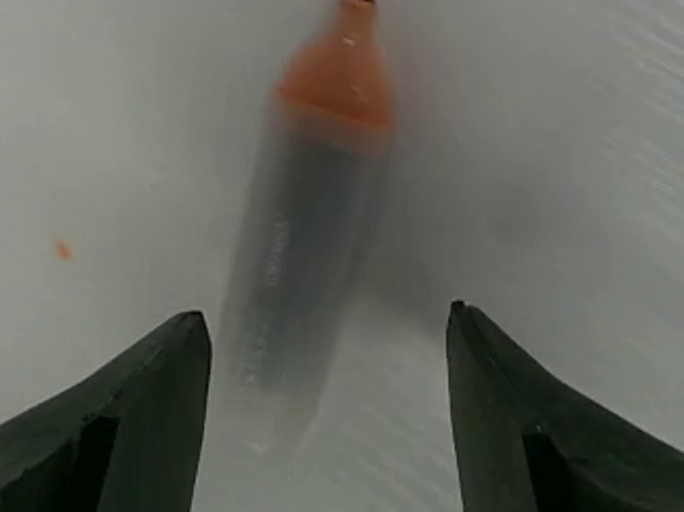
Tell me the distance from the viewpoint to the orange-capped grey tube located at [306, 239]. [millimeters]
Roughly 173 millimeters.
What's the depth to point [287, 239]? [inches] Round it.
The camera is 7 inches from point [287, 239].
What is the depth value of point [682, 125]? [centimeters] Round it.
15 centimeters.
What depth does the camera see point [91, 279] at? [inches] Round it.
It's about 8 inches away.
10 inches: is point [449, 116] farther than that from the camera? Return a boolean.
false
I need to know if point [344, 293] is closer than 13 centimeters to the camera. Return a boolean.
false
